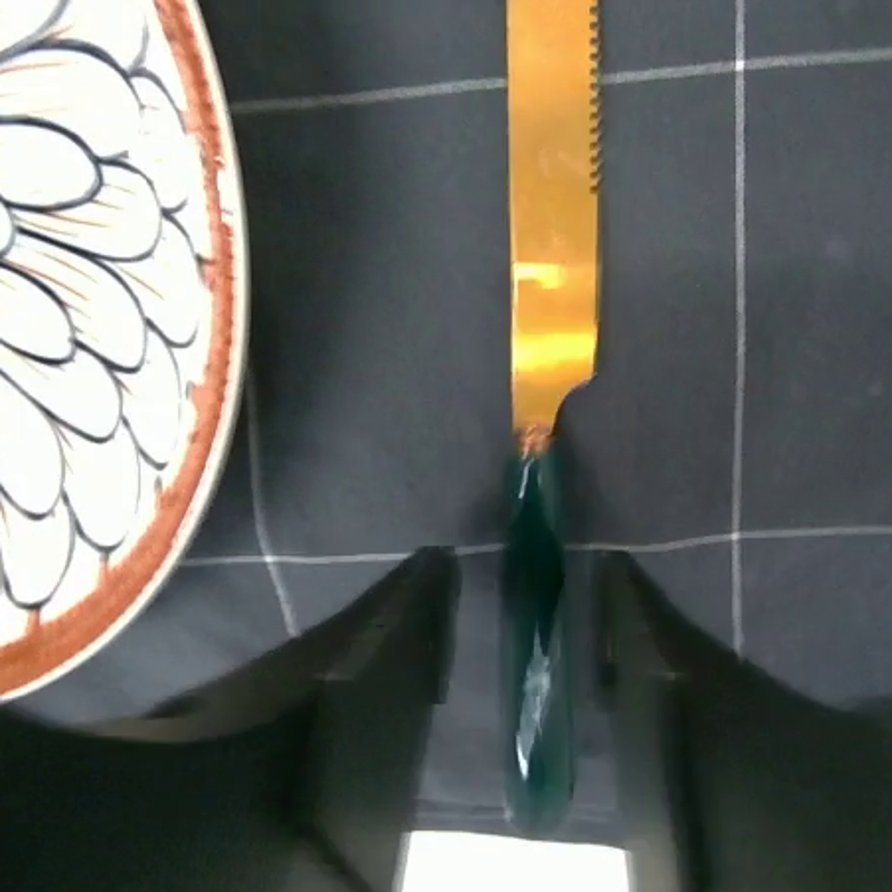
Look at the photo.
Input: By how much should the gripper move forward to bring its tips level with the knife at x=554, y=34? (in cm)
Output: 5.5
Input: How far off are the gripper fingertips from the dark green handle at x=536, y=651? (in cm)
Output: 1.7
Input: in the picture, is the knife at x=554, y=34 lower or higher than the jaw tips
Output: higher
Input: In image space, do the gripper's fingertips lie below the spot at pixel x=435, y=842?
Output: no
